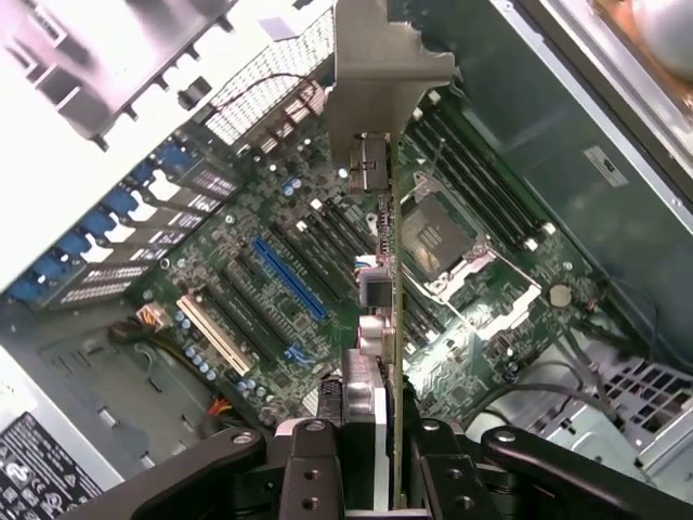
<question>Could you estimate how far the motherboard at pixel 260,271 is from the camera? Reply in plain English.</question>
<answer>Somewhere near 376 mm.</answer>
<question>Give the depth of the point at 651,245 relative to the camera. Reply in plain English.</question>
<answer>274 mm from the camera.</answer>
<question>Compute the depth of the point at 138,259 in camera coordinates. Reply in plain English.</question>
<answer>332 mm, roughly.</answer>
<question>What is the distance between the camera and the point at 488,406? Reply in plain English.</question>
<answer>It's roughly 382 mm from the lens.</answer>
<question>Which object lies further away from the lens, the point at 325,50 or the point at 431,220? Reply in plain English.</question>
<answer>Farther: the point at 431,220</answer>
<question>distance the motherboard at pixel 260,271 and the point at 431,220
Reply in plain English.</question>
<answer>I get 156 mm.</answer>
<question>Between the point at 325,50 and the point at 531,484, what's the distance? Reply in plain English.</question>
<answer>That's roughly 311 mm.</answer>
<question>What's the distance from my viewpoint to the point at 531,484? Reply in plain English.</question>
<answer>93 mm or so.</answer>
